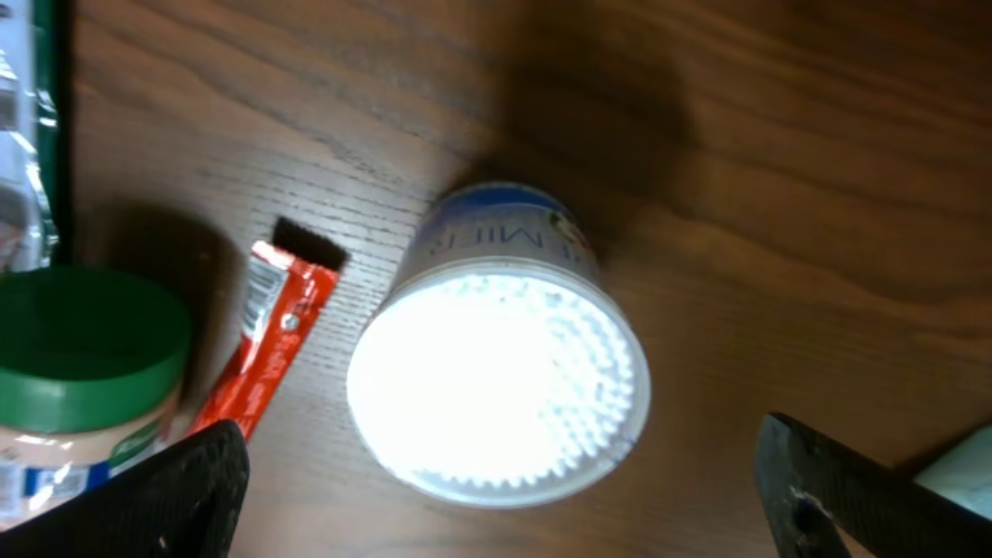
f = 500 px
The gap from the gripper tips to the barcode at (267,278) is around 14 cm.
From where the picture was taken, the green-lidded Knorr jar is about 18 cm away.
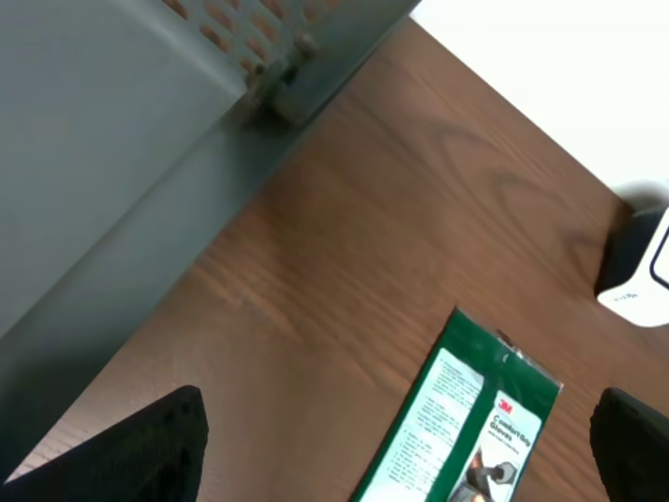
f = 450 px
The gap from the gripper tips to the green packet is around 34 cm.
